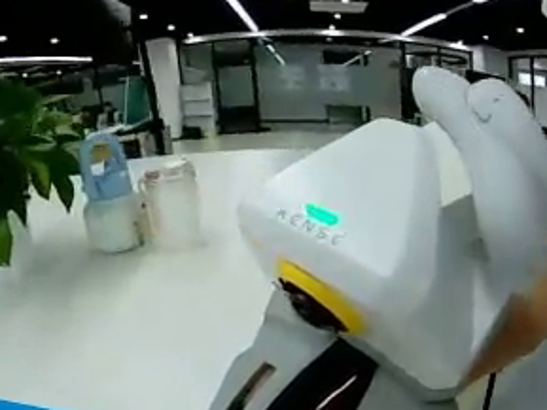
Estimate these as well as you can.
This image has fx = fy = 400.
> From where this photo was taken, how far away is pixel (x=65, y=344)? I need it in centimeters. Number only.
38.8
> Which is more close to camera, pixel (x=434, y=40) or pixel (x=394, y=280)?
pixel (x=394, y=280)
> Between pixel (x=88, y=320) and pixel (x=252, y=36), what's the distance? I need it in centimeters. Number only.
589.6
